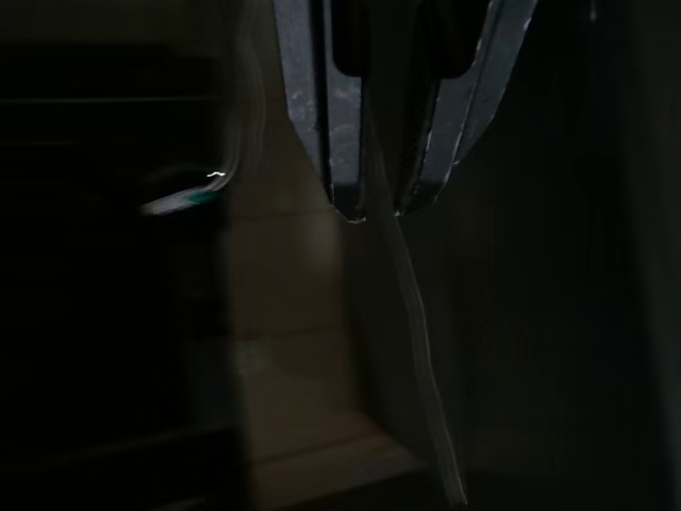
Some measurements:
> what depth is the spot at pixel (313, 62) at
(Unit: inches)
2.7 in from the camera.
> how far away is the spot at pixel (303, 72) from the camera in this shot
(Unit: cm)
Around 6.9 cm.
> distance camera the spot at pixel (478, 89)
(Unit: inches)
It's 2.9 in away.
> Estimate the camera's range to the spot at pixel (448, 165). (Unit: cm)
That's 8.5 cm.
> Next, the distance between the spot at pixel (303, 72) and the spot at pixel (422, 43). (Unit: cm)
About 2.3 cm apart.
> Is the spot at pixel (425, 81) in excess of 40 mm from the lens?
yep
